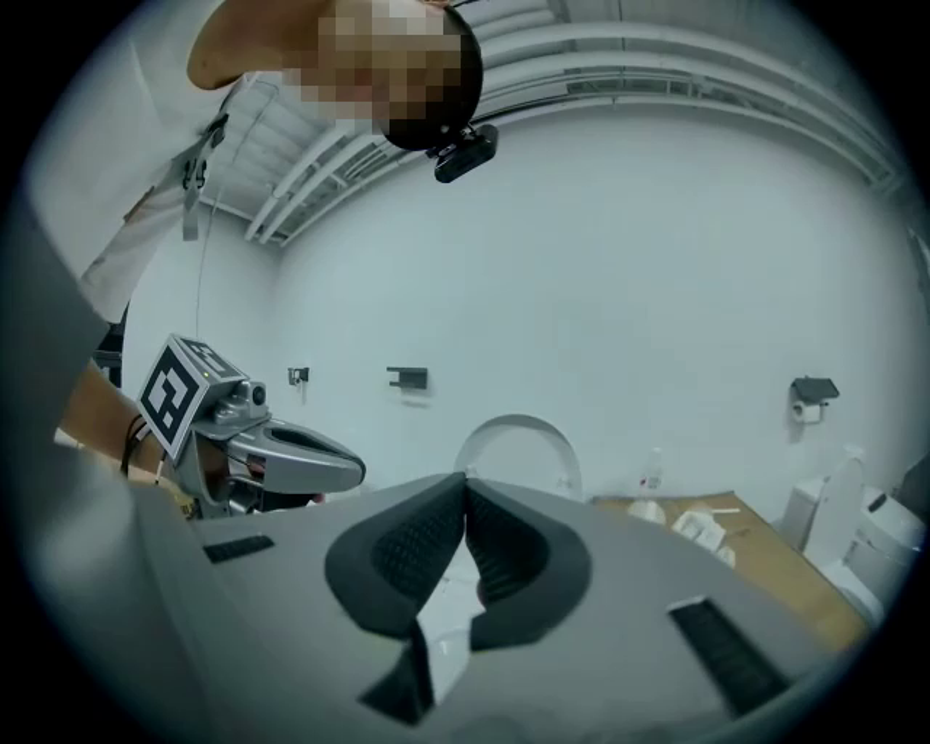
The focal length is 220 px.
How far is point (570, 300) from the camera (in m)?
0.73
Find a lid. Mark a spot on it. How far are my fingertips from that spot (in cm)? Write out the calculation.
Where the fingertips would meet: at (453, 470), depth ≈ 10.7 cm
Lid: at (520, 445), depth ≈ 56.0 cm
Ahead = object depth − fingertip depth = 56.0 − 10.7 = 45.3 cm
Right of the fingertips ≈ 15.1 cm
Down from the fingertips ≈ 15.7 cm
Total distance = √(ahead² + right² + down²) = √(45.3² + 15.1² + 15.7²) = 50.3 cm
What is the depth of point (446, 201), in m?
0.99
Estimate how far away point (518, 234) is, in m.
0.82
